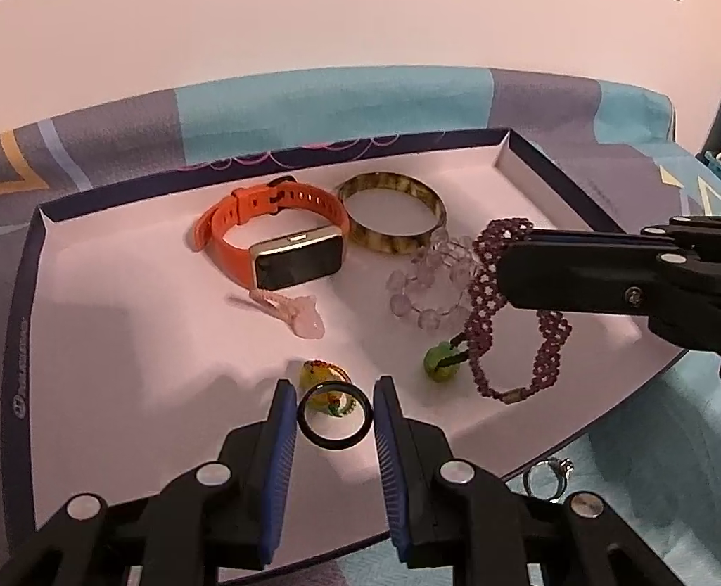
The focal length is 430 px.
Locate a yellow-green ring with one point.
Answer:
(322, 376)

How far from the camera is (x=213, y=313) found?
0.18 m

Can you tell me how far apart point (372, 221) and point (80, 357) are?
6.38 inches

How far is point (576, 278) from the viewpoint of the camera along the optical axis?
0.337ft

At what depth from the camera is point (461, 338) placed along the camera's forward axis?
173mm

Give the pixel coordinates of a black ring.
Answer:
(334, 425)

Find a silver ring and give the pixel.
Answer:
[551, 471]

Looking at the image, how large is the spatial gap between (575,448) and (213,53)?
299 millimetres

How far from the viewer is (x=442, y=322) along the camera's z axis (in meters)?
0.19

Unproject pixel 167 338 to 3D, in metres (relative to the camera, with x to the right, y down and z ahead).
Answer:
(-0.081, 0.020, 0.168)

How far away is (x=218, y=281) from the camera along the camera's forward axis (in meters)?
0.19

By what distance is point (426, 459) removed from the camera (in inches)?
3.46

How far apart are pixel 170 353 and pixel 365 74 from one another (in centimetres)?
23.6

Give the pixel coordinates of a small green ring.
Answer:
(437, 356)

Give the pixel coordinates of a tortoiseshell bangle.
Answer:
[392,225]

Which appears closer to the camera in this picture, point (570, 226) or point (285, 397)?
point (285, 397)

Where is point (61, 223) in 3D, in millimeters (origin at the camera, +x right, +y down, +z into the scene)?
(-154, -36, 184)

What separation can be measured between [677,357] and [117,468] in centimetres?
23.7

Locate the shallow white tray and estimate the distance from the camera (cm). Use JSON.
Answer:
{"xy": [28, 390], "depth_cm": 12.3}

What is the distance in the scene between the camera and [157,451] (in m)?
0.14

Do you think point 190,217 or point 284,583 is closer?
point 284,583

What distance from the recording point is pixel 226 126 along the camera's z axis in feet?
0.84

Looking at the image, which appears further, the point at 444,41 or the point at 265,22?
the point at 444,41
